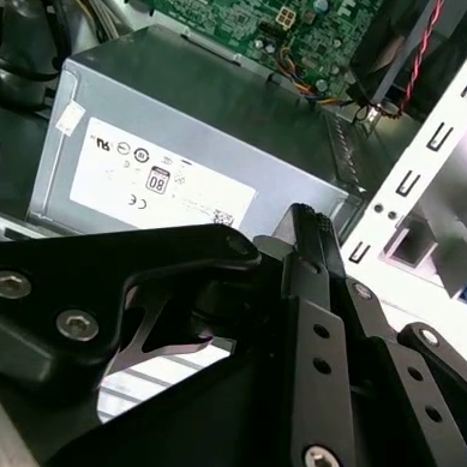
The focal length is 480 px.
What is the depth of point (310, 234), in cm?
14.5
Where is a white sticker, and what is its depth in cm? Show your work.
Pixel: (133, 181)
Opposite edges: (79, 157), (238, 226)
Size in the image = √((238 − 79)² + (226 − 157)²) = 173 px
True size ≈ 7.7 cm
Distance = focal length × true size / size in the image = 480 × 7.7 / 173 = 21.4 cm
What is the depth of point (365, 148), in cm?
28.9
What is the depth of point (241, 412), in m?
0.077
